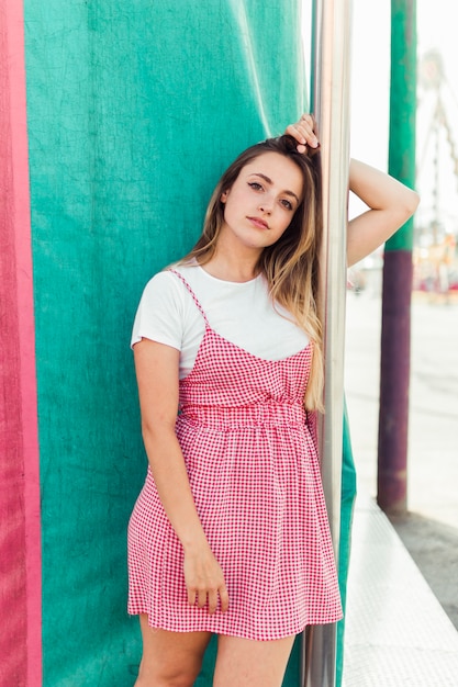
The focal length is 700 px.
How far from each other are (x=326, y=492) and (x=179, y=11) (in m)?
1.20

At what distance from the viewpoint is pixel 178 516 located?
4.51 ft

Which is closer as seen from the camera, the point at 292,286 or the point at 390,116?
the point at 292,286

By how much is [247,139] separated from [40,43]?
540 millimetres

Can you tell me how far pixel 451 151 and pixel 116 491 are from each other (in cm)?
3233

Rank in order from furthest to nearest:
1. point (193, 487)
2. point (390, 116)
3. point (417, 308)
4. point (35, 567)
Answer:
point (417, 308), point (390, 116), point (35, 567), point (193, 487)

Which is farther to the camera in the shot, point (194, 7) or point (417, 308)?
point (417, 308)

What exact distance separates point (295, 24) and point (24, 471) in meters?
1.32

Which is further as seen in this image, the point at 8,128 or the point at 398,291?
the point at 398,291

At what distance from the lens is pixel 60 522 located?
1.72 metres

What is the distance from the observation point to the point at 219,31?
1.74m

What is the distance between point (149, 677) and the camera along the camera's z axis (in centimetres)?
147

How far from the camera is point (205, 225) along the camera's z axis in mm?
1660

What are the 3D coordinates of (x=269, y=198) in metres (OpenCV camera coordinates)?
(0.09, -0.32, 1.53)

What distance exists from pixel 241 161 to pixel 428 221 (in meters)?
43.7

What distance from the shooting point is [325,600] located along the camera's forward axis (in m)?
1.49

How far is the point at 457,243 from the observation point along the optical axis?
44688 millimetres

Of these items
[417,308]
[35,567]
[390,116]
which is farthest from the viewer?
[417,308]

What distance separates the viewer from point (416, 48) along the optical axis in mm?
3572

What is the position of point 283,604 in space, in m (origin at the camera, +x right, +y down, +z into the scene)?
(0.11, 0.52, 1.41)

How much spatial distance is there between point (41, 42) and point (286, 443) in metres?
1.06

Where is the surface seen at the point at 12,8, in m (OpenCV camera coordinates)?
(-0.49, -0.76, 1.58)

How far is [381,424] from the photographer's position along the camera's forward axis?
3.95 meters
